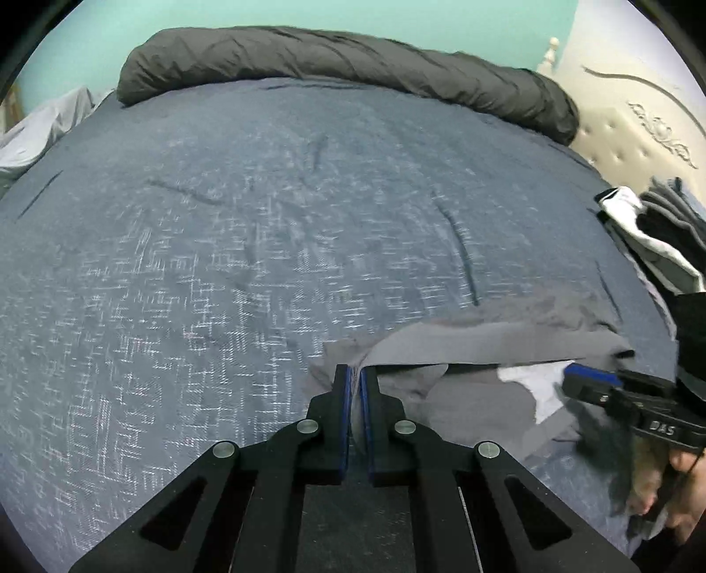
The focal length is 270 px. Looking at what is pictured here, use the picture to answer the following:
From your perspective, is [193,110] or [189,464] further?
[193,110]

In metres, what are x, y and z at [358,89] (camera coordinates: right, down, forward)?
(0.012, -0.581, 0.586)

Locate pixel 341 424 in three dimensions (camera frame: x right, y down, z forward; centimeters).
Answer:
(-0.4, 4.2, 8.3)

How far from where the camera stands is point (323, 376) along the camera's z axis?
157 millimetres

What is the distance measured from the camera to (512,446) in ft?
0.46

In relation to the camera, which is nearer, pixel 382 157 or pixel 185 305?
pixel 185 305

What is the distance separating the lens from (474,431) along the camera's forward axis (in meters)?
0.14

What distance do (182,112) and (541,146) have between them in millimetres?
1063

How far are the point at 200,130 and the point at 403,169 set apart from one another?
330mm

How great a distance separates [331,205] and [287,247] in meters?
0.07

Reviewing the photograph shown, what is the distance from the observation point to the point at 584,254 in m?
0.32

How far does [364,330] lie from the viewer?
0.592ft

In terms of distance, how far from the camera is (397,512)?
0.11 metres

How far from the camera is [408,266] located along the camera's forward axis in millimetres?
218

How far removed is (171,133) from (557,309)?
23.77 inches

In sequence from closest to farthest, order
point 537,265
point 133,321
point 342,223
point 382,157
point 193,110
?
point 133,321 → point 342,223 → point 537,265 → point 382,157 → point 193,110

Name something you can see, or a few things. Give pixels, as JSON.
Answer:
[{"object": "cream headboard", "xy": [640, 119]}]

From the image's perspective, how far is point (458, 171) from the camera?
0.36 m
